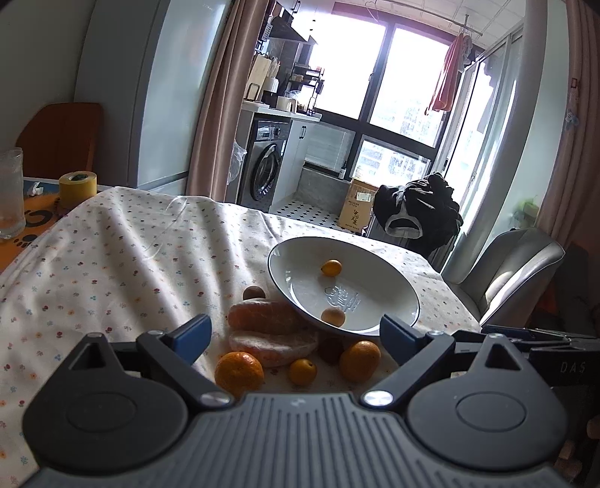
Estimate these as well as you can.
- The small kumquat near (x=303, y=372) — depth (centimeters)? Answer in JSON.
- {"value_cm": 23.1}
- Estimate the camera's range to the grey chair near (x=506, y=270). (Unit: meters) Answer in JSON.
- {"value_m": 0.948}
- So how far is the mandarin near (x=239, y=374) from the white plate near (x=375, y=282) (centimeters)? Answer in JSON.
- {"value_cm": 26.7}
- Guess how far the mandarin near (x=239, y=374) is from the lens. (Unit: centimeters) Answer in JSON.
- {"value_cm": 19.9}
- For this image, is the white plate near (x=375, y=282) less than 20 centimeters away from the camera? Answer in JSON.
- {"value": false}
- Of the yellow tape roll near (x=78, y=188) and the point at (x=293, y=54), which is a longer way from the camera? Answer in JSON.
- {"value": "point at (x=293, y=54)"}
